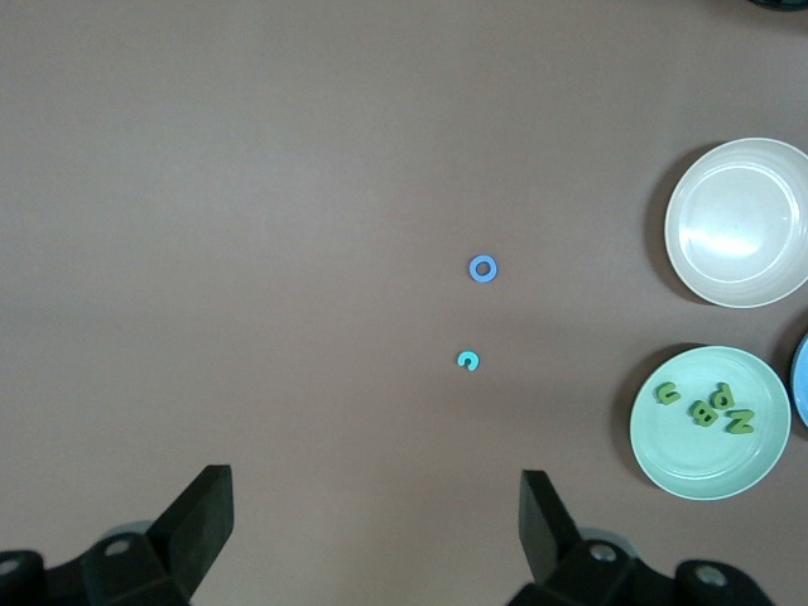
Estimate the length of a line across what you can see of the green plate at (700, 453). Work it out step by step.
Real span ≈ 19.8 cm
Edge pixels: (710, 346), (710, 499)
Apparent span = 499 - 346 = 153 px
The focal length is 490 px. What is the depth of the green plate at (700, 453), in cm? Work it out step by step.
Distance = focal length * real span / apparent span = 490 * 19.8 / 153 = 63.4 cm
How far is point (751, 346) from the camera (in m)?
0.613
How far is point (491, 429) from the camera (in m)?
0.625
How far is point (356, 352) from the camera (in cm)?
61.4
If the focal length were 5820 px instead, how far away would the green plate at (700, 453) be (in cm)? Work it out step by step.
Distance = focal length * real span / apparent span = 5820 * 19.8 / 153 = 753.2 cm
